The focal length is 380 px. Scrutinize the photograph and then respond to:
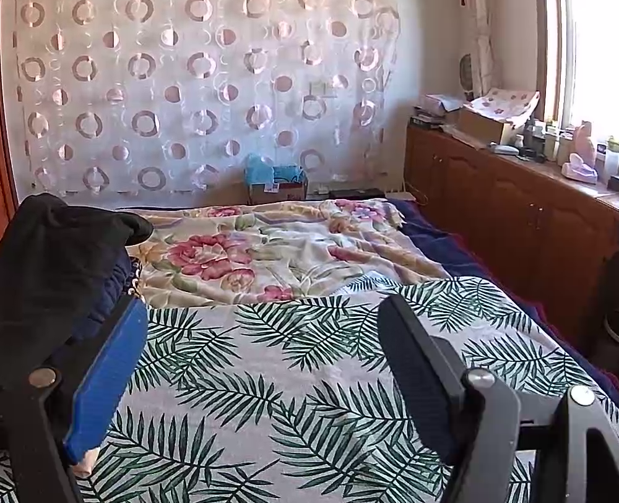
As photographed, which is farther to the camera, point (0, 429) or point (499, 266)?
point (499, 266)

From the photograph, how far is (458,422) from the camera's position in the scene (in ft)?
0.24

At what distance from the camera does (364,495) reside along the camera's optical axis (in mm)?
261

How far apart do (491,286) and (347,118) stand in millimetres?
1799

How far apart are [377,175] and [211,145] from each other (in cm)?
104.4

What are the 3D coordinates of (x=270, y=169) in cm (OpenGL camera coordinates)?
(-21.3, 45.6, -208.5)

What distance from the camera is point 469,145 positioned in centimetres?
181.4

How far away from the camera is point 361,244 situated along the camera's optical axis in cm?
126.5

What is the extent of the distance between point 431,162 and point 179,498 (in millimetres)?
2192

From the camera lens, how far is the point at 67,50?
152.0cm

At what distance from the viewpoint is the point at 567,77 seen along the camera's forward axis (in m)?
1.56

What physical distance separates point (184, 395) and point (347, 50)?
211.1 centimetres

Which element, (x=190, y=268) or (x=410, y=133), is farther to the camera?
(x=410, y=133)

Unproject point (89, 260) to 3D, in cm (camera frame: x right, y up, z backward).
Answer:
(-21.8, -1.4, -33.8)

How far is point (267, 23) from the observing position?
1.79 metres

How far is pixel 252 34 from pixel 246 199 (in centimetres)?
94.4

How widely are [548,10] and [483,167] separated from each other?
38.53 inches

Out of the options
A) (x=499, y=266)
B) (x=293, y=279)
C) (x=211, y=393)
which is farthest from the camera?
(x=499, y=266)

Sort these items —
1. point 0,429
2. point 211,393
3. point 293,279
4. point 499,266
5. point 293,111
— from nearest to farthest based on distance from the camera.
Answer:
point 0,429 < point 211,393 < point 293,279 < point 499,266 < point 293,111

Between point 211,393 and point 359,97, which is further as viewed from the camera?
point 359,97

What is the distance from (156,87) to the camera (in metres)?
1.77

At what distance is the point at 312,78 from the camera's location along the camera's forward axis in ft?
6.55

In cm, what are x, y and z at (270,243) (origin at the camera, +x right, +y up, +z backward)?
(-12.6, 2.5, -122.5)
